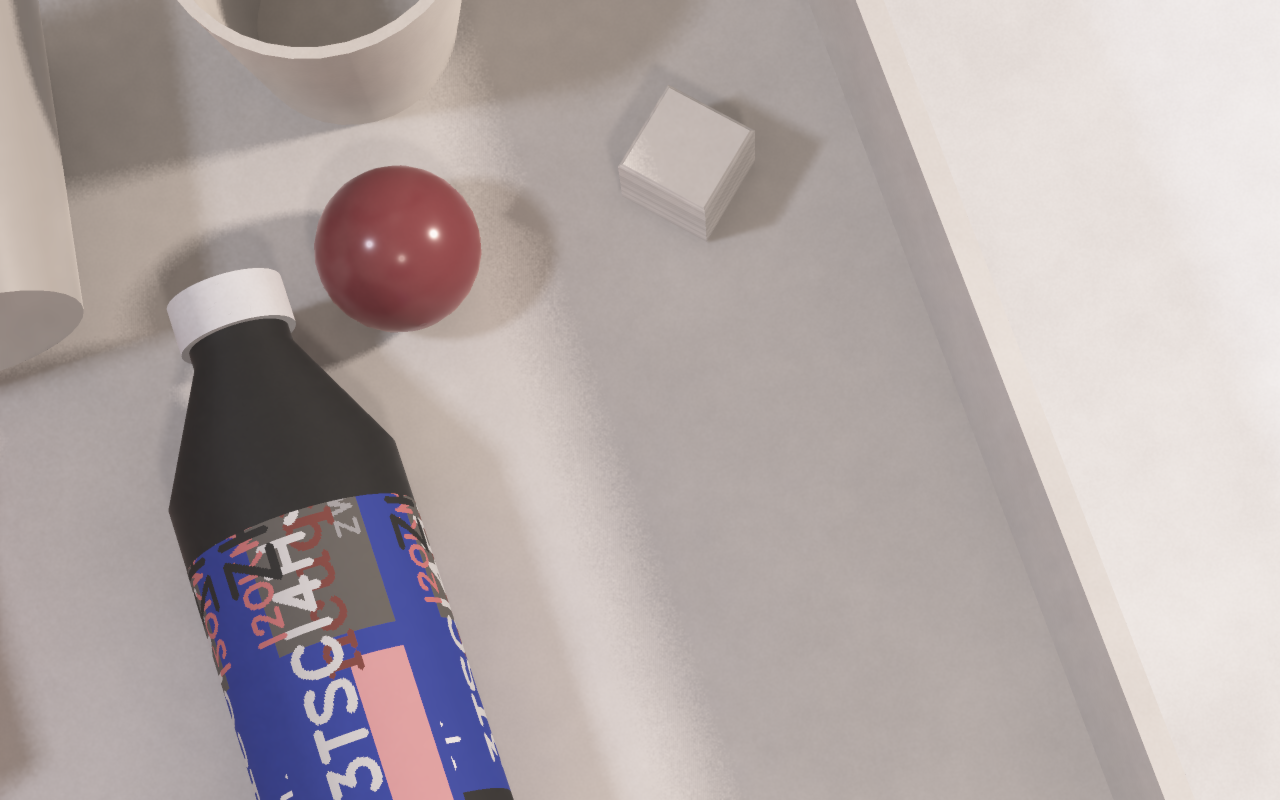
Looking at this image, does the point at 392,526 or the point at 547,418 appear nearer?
the point at 392,526

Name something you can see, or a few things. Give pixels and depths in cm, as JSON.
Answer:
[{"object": "ball", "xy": [397, 248], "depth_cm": 75.7}, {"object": "bottle", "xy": [315, 570], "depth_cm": 71.9}]

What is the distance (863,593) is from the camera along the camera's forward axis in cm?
77.3

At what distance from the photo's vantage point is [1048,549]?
727mm

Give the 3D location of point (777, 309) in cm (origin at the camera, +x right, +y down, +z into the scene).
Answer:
(3.6, -2.4, 79.3)

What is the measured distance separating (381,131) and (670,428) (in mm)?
113

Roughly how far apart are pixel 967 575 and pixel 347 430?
0.16 metres

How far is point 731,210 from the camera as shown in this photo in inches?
31.50

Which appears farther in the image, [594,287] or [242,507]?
[594,287]

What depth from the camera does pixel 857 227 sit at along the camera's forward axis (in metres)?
0.80

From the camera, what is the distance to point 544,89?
811 mm

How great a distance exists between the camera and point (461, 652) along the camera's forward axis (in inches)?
29.01

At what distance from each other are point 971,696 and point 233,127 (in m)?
0.25

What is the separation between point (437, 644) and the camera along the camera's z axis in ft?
2.38

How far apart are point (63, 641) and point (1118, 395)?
279 mm

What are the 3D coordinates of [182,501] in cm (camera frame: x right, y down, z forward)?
(-11.1, 2.5, 73.7)

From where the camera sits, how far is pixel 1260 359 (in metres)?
0.79
